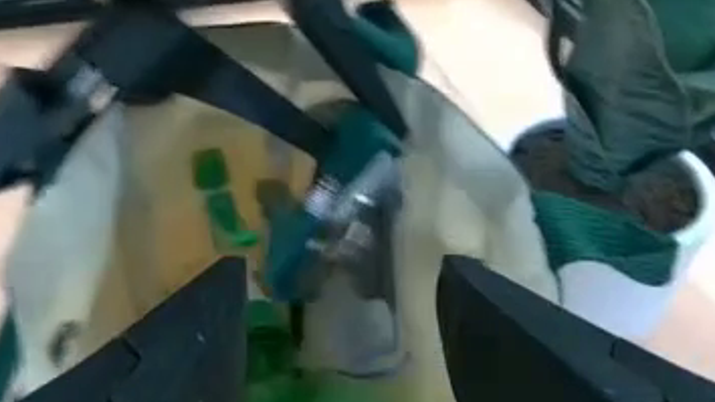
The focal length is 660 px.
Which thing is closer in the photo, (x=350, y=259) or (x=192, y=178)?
(x=350, y=259)

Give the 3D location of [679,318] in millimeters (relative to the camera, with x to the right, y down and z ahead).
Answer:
(156, 57, 346)

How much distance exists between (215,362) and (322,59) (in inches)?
5.62

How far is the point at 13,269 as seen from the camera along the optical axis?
17.7 cm

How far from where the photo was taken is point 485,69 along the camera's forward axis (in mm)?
506

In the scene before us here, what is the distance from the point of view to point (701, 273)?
1.211ft

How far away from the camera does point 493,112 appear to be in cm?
46.8

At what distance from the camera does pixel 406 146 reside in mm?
214

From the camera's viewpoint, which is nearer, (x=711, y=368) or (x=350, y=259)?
(x=350, y=259)

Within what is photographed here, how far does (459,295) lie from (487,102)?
0.396 m

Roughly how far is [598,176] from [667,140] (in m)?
0.038

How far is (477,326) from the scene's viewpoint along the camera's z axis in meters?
0.092

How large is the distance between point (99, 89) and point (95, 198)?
0.162 ft

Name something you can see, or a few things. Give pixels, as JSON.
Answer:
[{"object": "bag", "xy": [451, 186]}]

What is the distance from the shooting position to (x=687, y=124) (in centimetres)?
24.3

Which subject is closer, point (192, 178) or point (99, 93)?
point (99, 93)

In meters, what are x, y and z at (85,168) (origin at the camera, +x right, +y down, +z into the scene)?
(-0.092, -0.011, 0.213)

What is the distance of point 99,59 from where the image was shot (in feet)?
0.582
